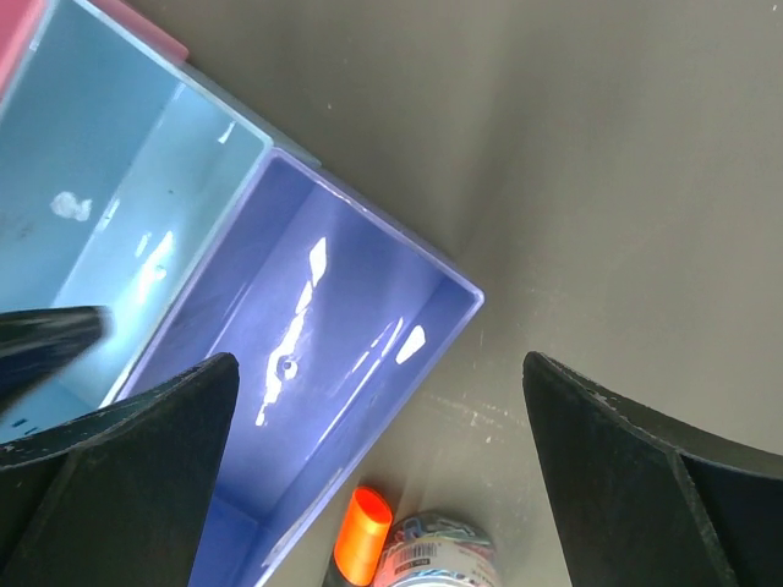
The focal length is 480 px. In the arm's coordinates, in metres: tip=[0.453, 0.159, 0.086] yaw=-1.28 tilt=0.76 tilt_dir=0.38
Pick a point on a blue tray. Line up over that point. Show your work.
Blue tray: pixel (335, 312)
Going straight down, the gripper lands at: (394, 327)
Error right in the picture: about -0.025 m
Error up in the picture: about 0.006 m
Picture right, in the arm's axes = (cos(yaw), sin(yaw)) = (cos(-1.28), sin(-1.28)) = (0.287, -0.958)
Picture up, in the arm's axes = (-sin(yaw), cos(yaw)) = (0.958, 0.287)
Move = error right * picture right + error up * picture up = -0.025 * (0.287, -0.958) + 0.006 * (0.958, 0.287) = (-0.001, 0.026) m
Target = tip + move = (0.453, 0.159) + (-0.001, 0.026) = (0.452, 0.185) m
Distance to move = sqrt((-0.001)^2 + 0.026^2) = 0.026 m
Lined up before the move (within 0.02 m)? 0.026 >= 0.02, so no
